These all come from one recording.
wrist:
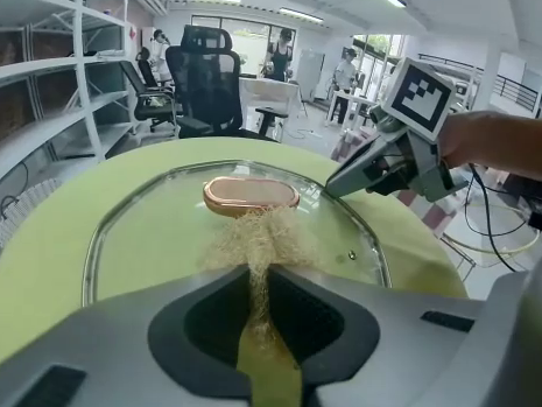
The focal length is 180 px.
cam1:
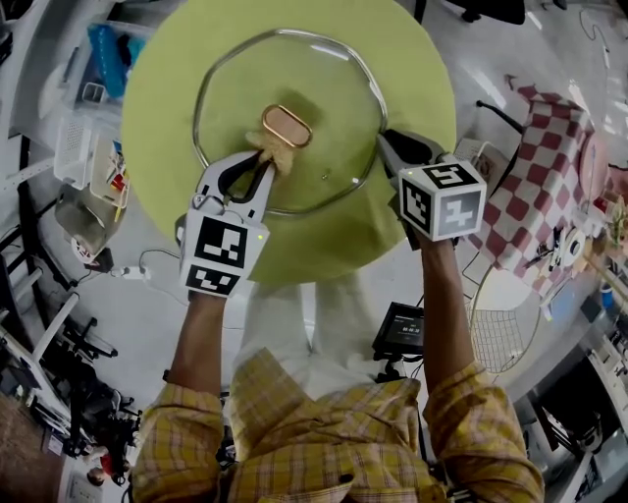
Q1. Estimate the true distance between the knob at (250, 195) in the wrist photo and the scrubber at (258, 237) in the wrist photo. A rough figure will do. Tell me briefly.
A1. roughly 3 cm

